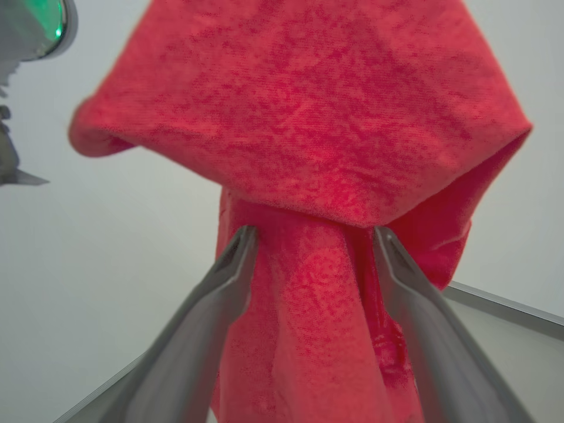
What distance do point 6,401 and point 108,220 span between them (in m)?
0.313

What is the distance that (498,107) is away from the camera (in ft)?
0.239

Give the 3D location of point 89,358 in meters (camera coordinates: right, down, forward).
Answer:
(-0.350, 0.266, 0.520)

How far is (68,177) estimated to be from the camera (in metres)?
0.460

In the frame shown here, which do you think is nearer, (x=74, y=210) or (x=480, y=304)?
(x=74, y=210)

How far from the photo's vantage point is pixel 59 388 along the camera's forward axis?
1.599ft

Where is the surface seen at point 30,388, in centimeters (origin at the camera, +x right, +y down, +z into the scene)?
(-40.8, 28.5, 45.4)

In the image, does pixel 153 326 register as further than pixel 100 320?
Yes

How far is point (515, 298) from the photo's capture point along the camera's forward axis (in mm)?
590

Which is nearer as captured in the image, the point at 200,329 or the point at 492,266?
the point at 200,329

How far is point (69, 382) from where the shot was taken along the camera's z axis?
1.633 ft

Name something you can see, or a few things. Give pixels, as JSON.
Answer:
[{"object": "jersey", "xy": [305, 117]}]

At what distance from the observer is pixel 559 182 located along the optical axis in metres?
0.465

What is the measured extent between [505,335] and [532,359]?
0.236 ft

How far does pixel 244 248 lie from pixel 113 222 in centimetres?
51.7

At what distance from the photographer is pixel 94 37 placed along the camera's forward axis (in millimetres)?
453

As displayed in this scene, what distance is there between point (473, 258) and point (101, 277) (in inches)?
30.30

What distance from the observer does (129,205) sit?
543mm
